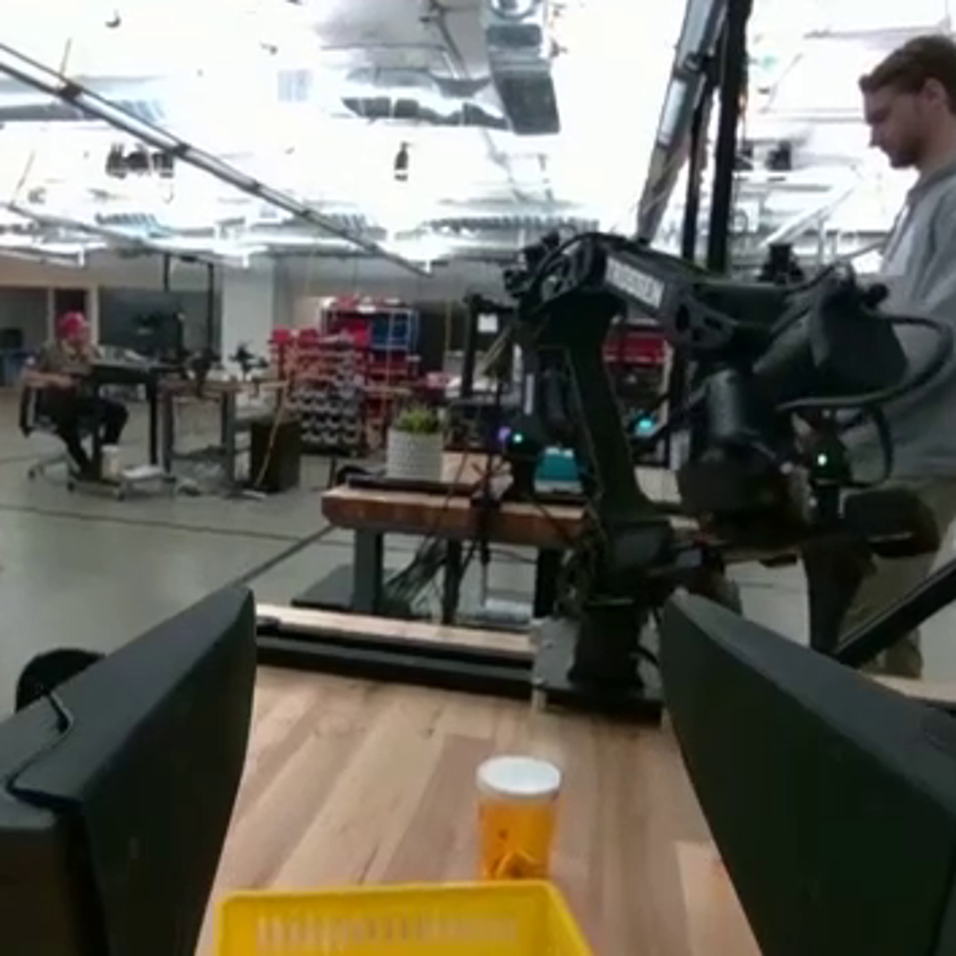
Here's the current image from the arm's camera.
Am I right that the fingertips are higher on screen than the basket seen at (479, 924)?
yes

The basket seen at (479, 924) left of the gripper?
no

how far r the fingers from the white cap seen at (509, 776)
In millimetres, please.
approx. 414 mm

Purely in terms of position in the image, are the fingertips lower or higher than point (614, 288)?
lower

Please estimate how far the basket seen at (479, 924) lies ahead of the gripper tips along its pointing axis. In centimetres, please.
approx. 21.1 cm

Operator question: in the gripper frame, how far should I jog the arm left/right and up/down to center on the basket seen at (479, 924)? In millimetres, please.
29 mm to the right, 269 mm down

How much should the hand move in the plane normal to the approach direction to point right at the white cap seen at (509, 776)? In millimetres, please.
55 mm to the right, 266 mm down

